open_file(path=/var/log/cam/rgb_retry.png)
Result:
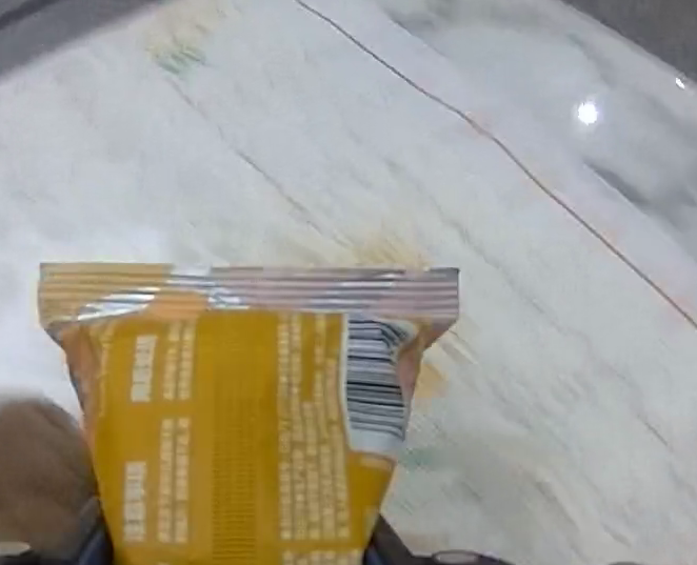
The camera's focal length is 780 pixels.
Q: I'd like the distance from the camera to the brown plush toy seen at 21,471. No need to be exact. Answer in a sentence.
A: From the viewpoint of this photo, the brown plush toy seen at 21,471 is 20 centimetres away.
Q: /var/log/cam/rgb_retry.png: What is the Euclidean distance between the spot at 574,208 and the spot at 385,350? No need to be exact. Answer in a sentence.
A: distance from the spot at 574,208 to the spot at 385,350 is roughly 23 centimetres
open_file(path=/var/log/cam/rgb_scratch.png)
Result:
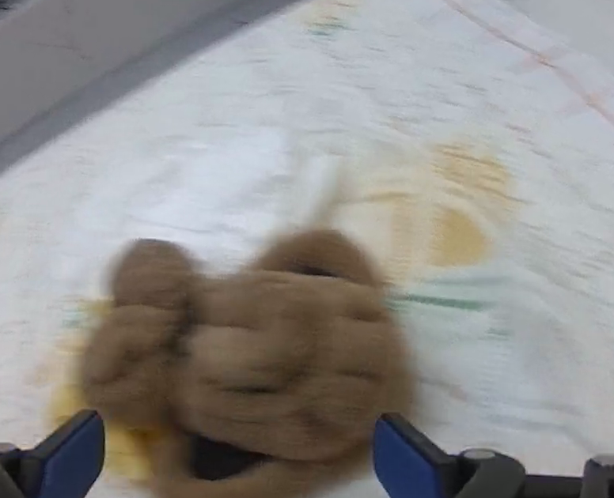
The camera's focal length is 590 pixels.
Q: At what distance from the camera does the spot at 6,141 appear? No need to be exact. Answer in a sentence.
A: The range from the camera to the spot at 6,141 is 151 centimetres.
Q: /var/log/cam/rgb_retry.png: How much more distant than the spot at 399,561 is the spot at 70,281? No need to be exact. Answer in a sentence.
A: The depth gap between the spot at 399,561 and the farther spot at 70,281 is 3 centimetres.
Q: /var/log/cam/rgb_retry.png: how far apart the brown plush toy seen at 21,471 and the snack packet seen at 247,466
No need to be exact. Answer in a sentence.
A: distance from the brown plush toy seen at 21,471 to the snack packet seen at 247,466 is roughly 12 centimetres
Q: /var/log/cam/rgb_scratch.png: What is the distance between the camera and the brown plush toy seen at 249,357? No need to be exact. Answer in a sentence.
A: Seen from the camera, the brown plush toy seen at 249,357 lies at a depth of 19 centimetres.
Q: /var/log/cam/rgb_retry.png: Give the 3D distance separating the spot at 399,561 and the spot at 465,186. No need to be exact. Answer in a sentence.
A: A straight line from the spot at 399,561 to the spot at 465,186 would be 26 centimetres long.
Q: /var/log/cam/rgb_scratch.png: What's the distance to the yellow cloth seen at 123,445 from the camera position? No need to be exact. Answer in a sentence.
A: The distance from the camera to the yellow cloth seen at 123,445 is 23 centimetres.
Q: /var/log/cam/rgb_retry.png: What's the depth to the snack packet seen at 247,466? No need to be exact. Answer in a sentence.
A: The depth of the snack packet seen at 247,466 is 11 centimetres.
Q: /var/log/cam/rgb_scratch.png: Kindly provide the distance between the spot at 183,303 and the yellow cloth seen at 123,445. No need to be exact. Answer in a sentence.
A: In the real scene, the spot at 183,303 and the yellow cloth seen at 123,445 are separated by 7 centimetres, point to point.
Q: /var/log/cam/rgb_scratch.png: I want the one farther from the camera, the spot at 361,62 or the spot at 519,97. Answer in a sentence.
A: Checking the spot at 361,62 against the spot at 519,97, the farther from the camera turns out to be the spot at 361,62.
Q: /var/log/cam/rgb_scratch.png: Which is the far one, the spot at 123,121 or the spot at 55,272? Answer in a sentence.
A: Of the spot at 123,121 and the spot at 55,272, the more remote from the camera is the spot at 123,121.
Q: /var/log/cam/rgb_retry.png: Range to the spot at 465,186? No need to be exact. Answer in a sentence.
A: The distance between the lens and the spot at 465,186 is 34 centimetres.
